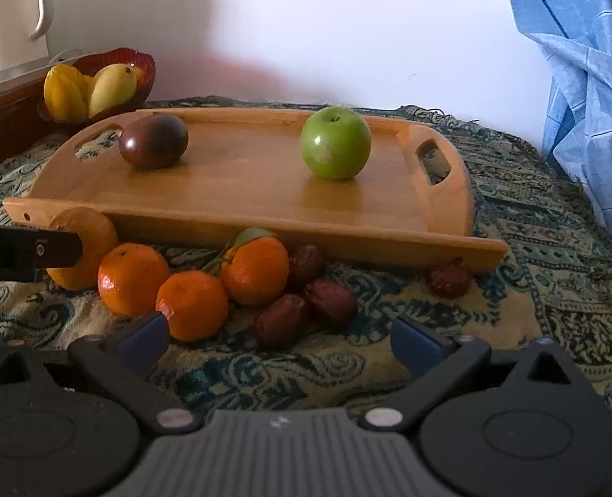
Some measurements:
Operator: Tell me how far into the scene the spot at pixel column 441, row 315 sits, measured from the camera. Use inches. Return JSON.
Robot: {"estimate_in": 7.4}
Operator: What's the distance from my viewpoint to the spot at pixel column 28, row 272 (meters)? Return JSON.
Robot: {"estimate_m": 0.121}
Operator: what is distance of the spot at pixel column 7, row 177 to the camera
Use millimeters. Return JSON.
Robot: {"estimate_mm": 319}
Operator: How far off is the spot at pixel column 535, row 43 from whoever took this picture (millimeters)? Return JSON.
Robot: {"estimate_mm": 510}
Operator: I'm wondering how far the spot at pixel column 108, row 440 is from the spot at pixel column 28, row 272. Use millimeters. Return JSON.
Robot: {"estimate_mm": 117}
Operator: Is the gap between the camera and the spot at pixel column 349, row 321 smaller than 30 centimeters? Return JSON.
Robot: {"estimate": true}
